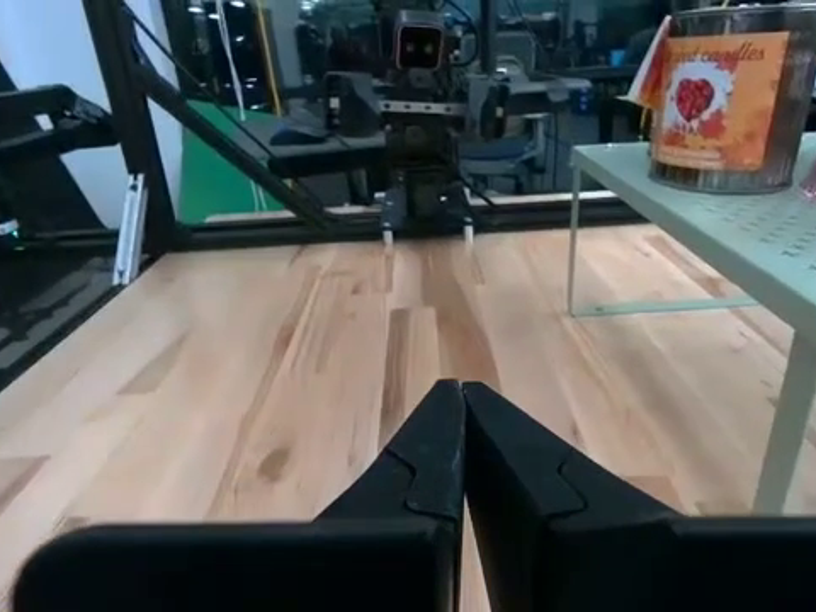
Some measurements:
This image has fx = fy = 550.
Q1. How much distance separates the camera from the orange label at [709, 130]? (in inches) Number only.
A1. 11.2

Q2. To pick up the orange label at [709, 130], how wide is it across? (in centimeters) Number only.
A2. 5.4

